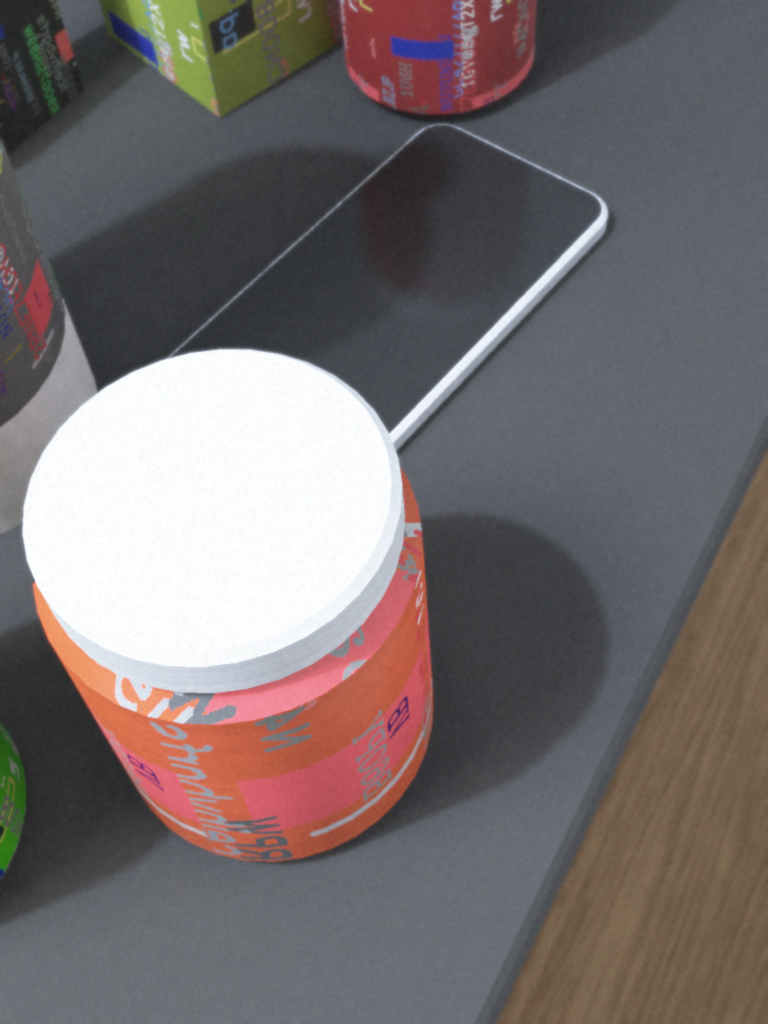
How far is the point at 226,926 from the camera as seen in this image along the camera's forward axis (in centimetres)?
31.2

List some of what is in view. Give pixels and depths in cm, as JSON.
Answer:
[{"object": "phone", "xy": [415, 273], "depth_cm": 41.3}]

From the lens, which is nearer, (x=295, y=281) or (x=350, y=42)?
(x=295, y=281)

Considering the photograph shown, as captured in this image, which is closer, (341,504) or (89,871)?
(341,504)

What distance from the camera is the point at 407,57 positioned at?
0.439 m

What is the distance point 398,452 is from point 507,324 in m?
0.055

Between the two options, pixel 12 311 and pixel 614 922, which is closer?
pixel 12 311

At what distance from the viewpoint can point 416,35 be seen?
16.95 inches

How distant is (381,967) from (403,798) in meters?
0.041

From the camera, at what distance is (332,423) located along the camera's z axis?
259 millimetres

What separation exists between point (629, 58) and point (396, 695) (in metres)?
0.297

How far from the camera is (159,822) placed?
1.073 feet

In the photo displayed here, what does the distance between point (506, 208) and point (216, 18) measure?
0.119 m

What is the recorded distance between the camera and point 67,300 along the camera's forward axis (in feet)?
1.400

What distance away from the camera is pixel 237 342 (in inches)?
15.81

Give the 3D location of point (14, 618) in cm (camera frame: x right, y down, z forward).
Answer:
(-10.2, 3.0, 36.2)

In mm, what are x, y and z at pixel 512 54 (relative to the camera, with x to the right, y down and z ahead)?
(44, -157, 449)

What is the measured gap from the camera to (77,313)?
423 mm
